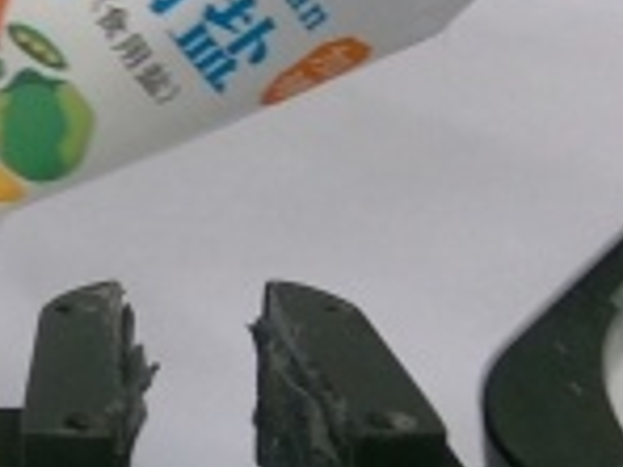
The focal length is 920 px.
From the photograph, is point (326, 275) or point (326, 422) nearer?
point (326, 422)

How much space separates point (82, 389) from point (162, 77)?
8.1cm

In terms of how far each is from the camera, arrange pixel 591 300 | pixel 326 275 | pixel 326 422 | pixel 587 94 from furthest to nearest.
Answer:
1. pixel 587 94
2. pixel 326 275
3. pixel 591 300
4. pixel 326 422

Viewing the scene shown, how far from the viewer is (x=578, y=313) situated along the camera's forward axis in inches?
5.52

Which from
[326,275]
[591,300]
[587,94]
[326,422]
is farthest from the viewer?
[587,94]

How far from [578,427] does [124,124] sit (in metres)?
0.085

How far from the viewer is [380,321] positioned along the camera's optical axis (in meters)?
0.255

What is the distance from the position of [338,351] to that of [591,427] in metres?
0.049

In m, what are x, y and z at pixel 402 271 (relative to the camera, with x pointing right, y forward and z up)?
(0.024, 0.269, -0.011)

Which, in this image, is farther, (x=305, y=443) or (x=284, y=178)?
(x=284, y=178)

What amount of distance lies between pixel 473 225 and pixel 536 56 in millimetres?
87

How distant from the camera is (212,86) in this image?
0.506 feet

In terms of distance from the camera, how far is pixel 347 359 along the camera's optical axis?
0.090 meters

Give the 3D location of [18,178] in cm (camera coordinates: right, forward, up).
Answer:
(-5.3, 16.1, 1.0)

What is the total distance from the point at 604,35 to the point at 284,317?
0.270 m

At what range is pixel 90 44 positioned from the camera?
14.9 centimetres

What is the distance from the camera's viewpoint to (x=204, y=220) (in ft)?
0.979

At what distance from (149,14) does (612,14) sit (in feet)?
0.790

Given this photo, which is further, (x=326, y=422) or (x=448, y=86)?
(x=448, y=86)

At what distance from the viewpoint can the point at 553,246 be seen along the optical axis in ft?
0.878

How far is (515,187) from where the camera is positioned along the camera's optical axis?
288 millimetres

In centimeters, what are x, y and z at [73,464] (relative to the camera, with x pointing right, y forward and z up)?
(-2.0, 7.3, -1.9)

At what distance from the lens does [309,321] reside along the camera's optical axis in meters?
0.098
